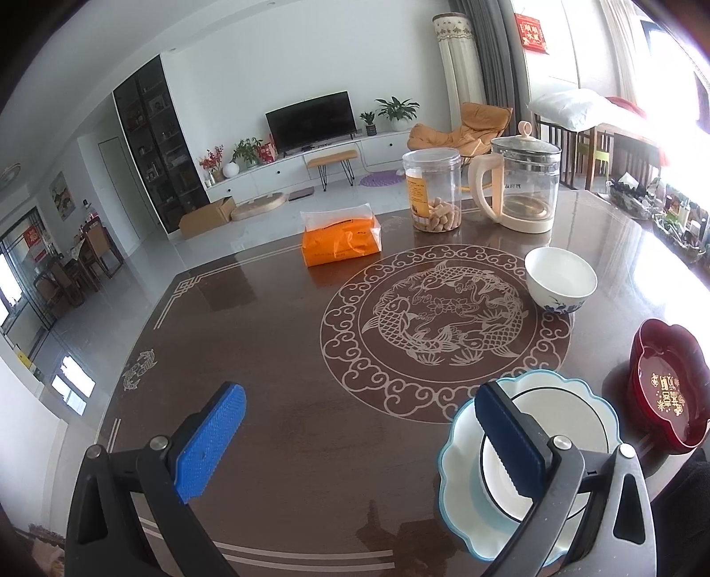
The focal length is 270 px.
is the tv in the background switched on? no, its screen is dark.
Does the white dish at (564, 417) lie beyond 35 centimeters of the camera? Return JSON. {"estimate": false}
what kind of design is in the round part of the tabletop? it has a pale fish design ringed by a border of curly scrolls.
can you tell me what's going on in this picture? a gripper is reaching over a shiny brown table with some dishes, a glass pitcher, a jar and an orange pack on it, with a bright living room behind.
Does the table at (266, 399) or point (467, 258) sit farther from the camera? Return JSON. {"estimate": "point (467, 258)"}
